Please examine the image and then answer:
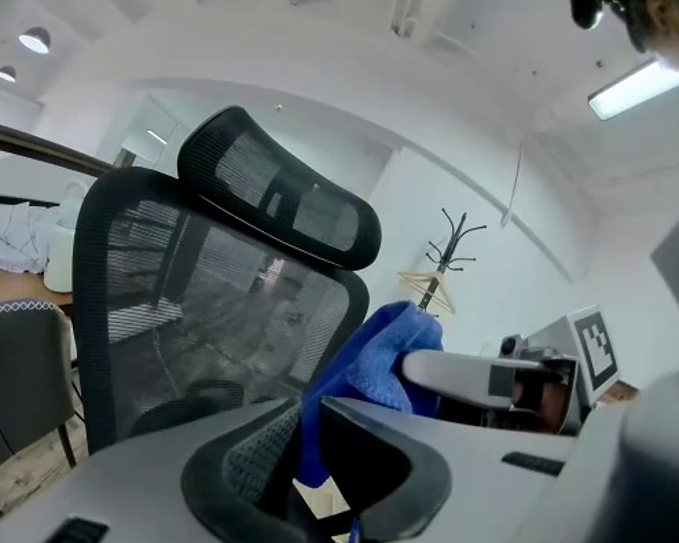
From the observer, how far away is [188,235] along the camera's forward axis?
0.234 meters

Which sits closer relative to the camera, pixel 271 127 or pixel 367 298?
pixel 367 298

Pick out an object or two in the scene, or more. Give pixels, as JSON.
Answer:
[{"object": "cloth", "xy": [311, 417]}]

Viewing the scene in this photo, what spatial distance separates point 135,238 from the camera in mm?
182

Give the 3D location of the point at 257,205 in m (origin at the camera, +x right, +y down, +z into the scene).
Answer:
(-0.118, -0.101, 0.289)

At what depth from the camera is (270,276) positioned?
13.12 inches

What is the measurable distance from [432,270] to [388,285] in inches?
14.32

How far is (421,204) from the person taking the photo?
5.127ft

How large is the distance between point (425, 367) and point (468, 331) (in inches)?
72.16

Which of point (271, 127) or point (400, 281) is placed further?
point (271, 127)

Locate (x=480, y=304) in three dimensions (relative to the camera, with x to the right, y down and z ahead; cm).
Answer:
(118.4, 24.5, 159.3)

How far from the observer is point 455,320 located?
1.575 m

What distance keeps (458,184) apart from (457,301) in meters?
0.938

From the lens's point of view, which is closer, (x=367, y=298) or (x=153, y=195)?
(x=153, y=195)

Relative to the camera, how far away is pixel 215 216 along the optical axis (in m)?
0.255

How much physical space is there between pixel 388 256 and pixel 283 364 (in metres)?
1.295

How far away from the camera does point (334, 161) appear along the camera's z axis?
327.0 cm

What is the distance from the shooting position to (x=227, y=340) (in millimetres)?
288
